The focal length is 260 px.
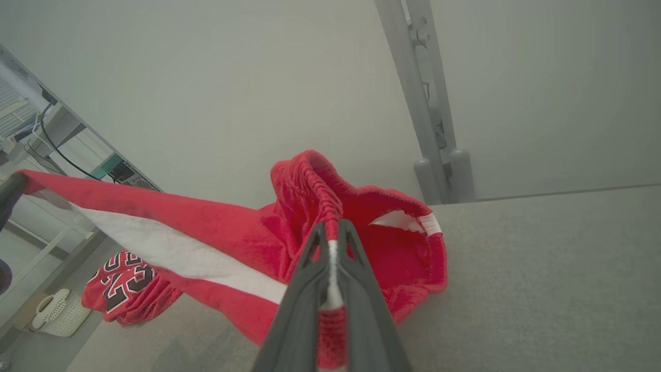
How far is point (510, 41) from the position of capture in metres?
0.367

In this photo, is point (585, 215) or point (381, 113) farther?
point (381, 113)

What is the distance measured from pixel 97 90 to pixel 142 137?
0.164 m

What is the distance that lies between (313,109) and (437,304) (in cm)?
43.7

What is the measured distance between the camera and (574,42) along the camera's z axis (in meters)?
0.342

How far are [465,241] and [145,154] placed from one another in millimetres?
973

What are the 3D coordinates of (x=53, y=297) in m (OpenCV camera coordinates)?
(-1.287, 0.528, 1.114)

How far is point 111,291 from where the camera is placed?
38.3 centimetres

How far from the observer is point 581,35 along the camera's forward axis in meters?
0.333

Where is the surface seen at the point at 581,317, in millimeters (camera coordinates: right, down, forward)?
(186, 98, 178)

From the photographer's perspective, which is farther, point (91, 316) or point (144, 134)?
point (91, 316)

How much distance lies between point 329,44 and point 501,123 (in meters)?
0.341

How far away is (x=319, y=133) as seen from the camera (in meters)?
0.590

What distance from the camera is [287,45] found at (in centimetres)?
46.2

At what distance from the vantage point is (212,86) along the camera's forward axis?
0.573m

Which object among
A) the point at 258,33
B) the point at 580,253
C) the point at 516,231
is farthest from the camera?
the point at 258,33

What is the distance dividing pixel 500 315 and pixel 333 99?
1.444 ft

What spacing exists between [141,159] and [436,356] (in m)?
1.033

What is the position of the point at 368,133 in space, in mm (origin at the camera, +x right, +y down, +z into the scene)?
(85, -112, 554)

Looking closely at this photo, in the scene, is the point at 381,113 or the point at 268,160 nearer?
the point at 381,113

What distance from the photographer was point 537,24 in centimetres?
34.2

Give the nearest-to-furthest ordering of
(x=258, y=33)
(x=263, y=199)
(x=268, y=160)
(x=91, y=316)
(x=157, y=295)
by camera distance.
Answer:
(x=157, y=295) < (x=258, y=33) < (x=268, y=160) < (x=263, y=199) < (x=91, y=316)

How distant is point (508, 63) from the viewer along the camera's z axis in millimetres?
389
